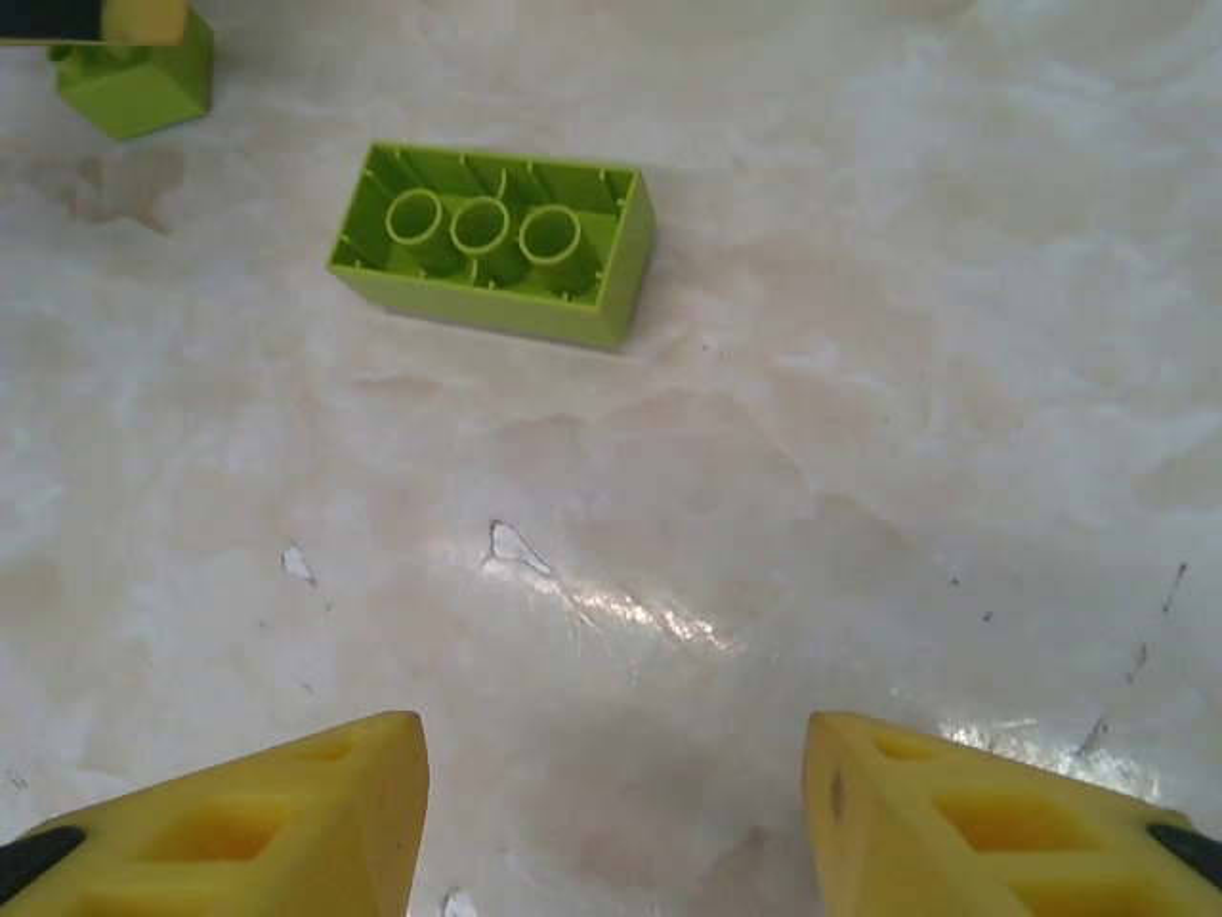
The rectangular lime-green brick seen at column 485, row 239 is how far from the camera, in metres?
The rectangular lime-green brick seen at column 485, row 239 sits about 0.164 m away.
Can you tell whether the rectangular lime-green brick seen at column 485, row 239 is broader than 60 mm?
no
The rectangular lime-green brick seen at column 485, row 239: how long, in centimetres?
close to 6.6 cm
